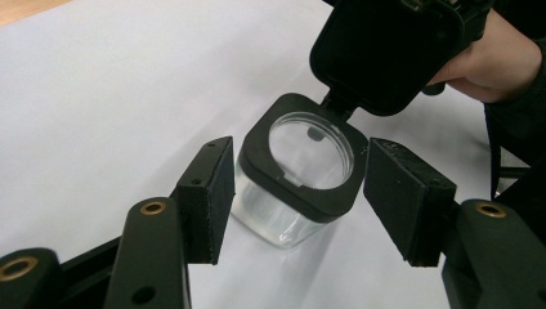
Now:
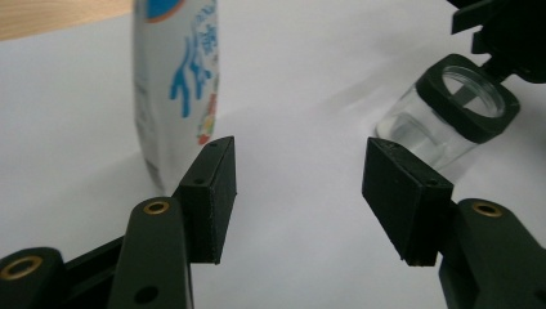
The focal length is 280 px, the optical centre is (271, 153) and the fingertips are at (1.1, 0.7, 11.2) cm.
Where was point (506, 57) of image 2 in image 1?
[346, 87]
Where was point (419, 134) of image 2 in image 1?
[266, 211]
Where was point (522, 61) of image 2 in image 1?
[363, 91]
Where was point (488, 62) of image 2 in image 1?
[329, 95]
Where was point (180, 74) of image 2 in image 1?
out of view
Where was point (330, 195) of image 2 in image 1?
out of view
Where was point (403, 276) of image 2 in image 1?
out of view
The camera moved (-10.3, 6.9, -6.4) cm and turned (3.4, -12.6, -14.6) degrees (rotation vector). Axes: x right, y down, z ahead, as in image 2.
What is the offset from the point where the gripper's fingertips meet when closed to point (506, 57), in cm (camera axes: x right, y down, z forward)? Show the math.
Same point in image 1: (346, 87)
Lens distortion: small
With the camera's turn undone = (346, 87) rotated by (-3.4, 12.6, 14.6) degrees = (429, 130)
Disparity in x = 429 - 506 = -77 px
Pixels from centre = 429 - 271 = 158 px
Depth = (focal length * move right - pixels from centre * move ahead) / disparity = (280 * (-10.3) - 158 * (-6.4)) / (-77) = (-2884 - (-1011.2)) / (-77) = -1872.8 / (-77) = 24.3 cm
Right of the camera ≈ 20.7 cm
Down from the camera ≈ -8.5 cm
From the fingertips = (right, down, depth) - fingertips = (20.7, -8.5, 24.3) - (1.1, 0.7, 11.2) = (19.6, -9.2, 13.1) cm
Between the fingers? no
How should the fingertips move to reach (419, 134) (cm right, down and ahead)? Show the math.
Same point in image 1: (266, 211)
Lens distortion: small
With the camera's turn undone = (266, 211) rotated by (-3.4, 12.6, 14.6) degrees = (311, 234)
Disparity in x = 311 - 419 = -108 px
Pixels from centre = 311 - 271 = 40 px
Depth = (focal length * move right - pixels from centre * move ahead) / disparity = (280 * (-10.3) - 40 * (-6.4)) / (-108) = (-2884 - (-256)) / (-108) = -2628 / (-108) = 24.3 cm
Right of the camera = (x - centre x) * depth / focal length = (419 - 271) * 24.3 / 280 = 12.8 cm
Down from the camera = (y - centre y) * depth / focal length = (134 - 153) * 24.3 / 280 = -1.6 cm
From the fingertips = (right, down, depth) - fingertips = (12.8, -1.6, 24.3) - (1.1, 0.7, 11.2) = (11.7, -2.3, 13.1) cm
Between the fingers? no
